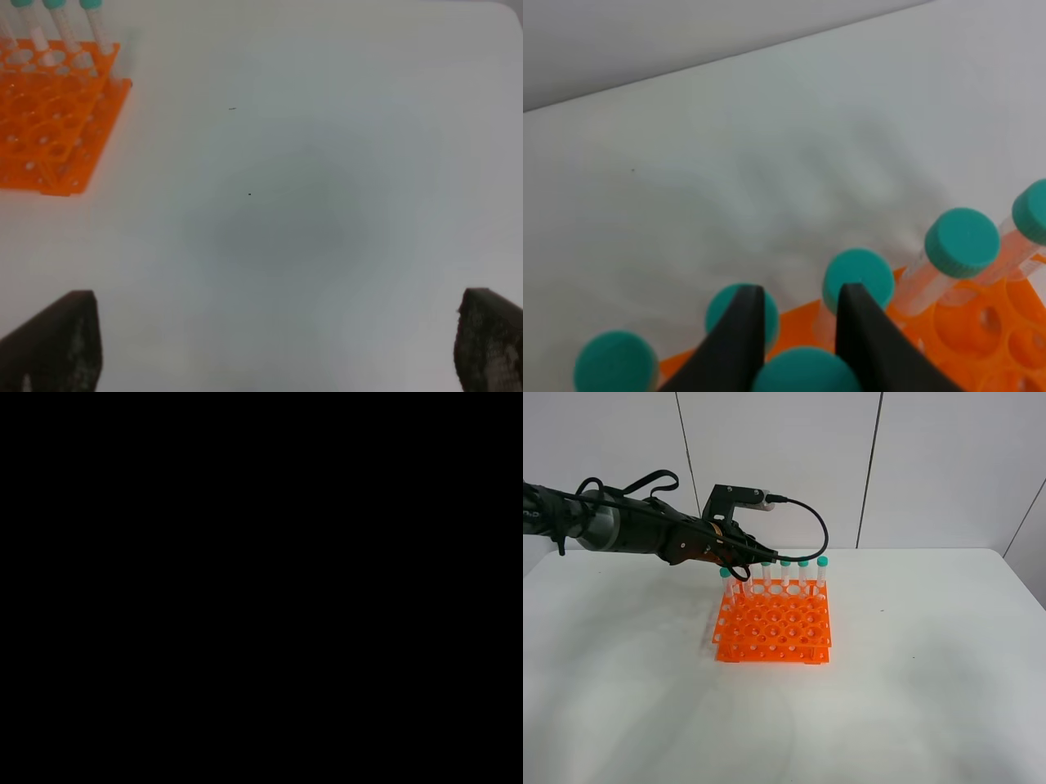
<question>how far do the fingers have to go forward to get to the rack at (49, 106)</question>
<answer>35.0 cm</answer>
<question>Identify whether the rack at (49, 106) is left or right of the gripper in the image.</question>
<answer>Left</answer>
